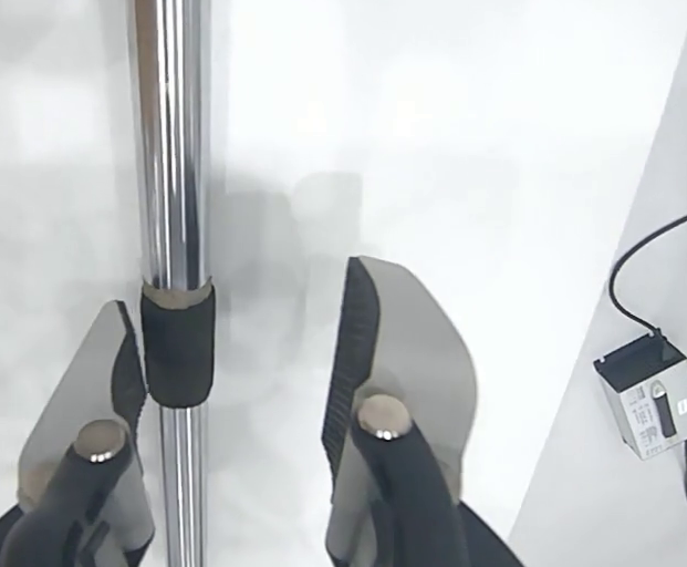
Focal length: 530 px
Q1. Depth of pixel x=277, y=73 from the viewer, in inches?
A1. 4.6 inches.

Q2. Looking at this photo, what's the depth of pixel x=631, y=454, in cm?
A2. 113.6 centimetres.

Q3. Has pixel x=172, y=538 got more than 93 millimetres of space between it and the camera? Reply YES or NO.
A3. YES.

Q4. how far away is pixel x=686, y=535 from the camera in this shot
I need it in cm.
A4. 129.1 centimetres.

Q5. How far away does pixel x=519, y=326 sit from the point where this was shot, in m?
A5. 0.170 metres.

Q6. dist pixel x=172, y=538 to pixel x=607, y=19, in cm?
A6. 19.1 centimetres.

